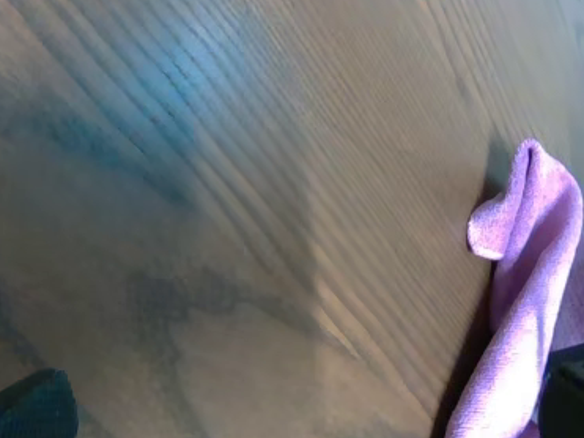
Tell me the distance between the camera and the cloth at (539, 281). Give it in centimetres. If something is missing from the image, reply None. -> 29.0
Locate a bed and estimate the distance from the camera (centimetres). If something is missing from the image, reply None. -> None
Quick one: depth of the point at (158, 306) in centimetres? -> 16.5
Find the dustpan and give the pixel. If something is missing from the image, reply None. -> None
